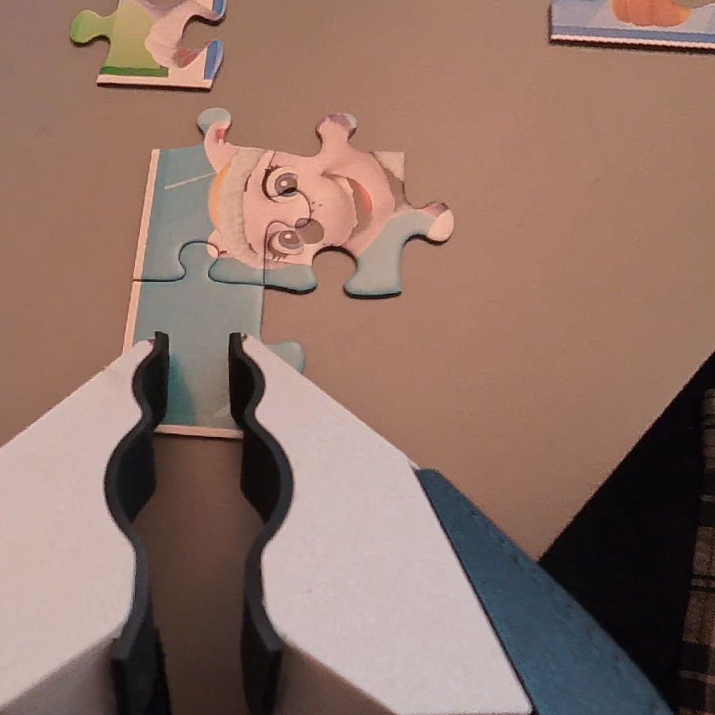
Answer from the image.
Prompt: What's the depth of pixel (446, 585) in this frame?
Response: 0.079 m

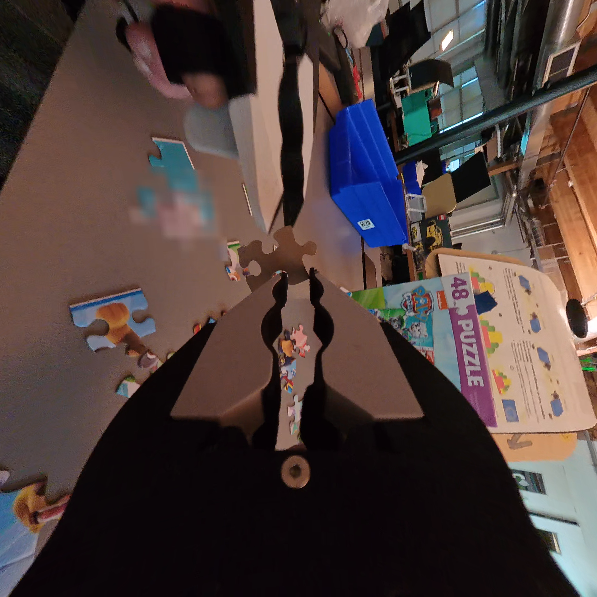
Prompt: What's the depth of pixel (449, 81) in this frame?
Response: 2.547 m

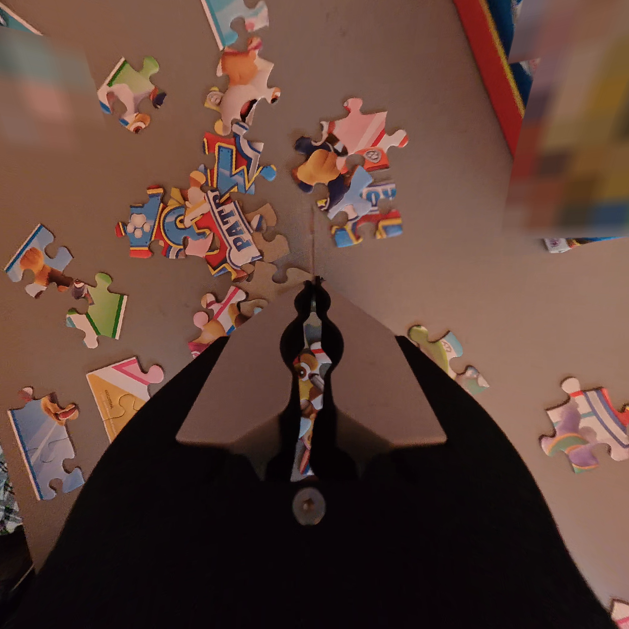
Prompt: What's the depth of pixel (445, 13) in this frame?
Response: 0.157 m

